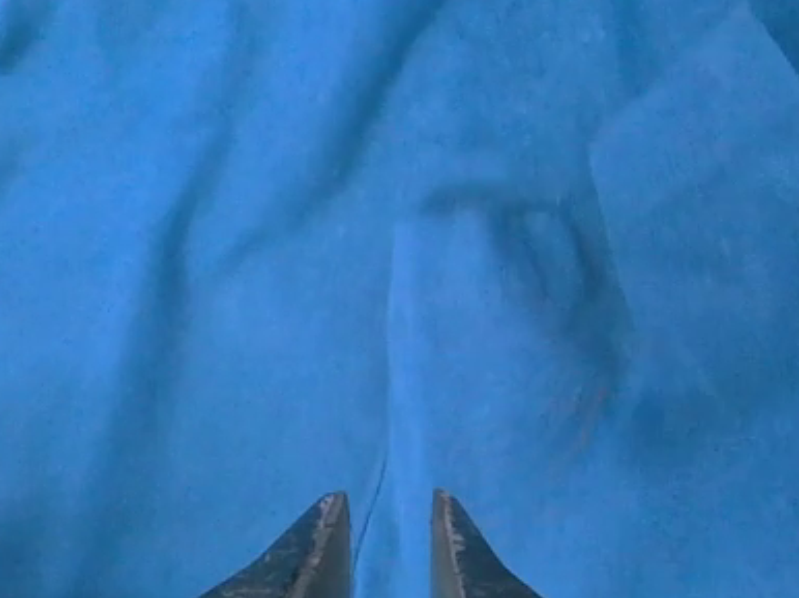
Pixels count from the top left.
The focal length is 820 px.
(1) How far are the tips of the gripper jaws from the blue cloth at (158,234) in centimeters?
Solution: Right now, the blue cloth is 15 cm from the gripper tips.
